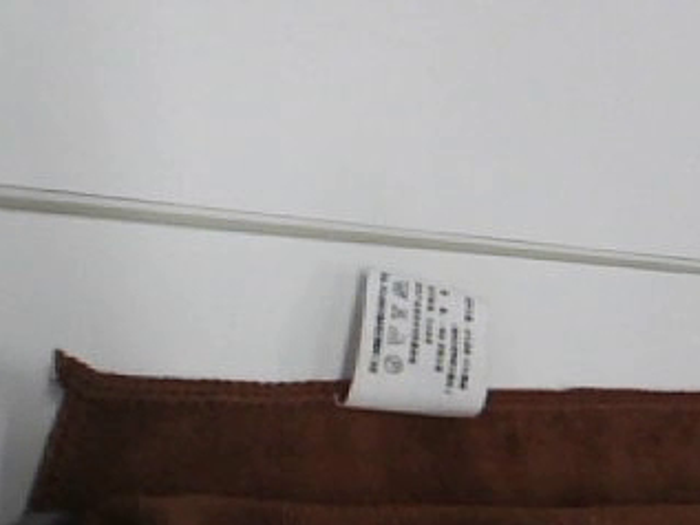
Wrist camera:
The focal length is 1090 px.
camera to point (610, 336) distance pls
Answer:
24.0 cm.
camera to point (18, 501) distance pls
Answer:
17.1 cm.
camera to point (656, 279) distance pls
Answer:
25.6 cm.
camera to point (654, 226) distance pls
Answer:
26.3 cm.
camera to point (182, 162) distance pls
Answer:
21.2 cm.
camera to point (314, 292) distance pls
Answer:
21.2 cm.
Report the depth value at point (76, 82).
Answer:
21.1 cm.
Estimate, in the real 3D scene, the distance from point (18, 501) to point (76, 82).
Answer:
8.1 cm.
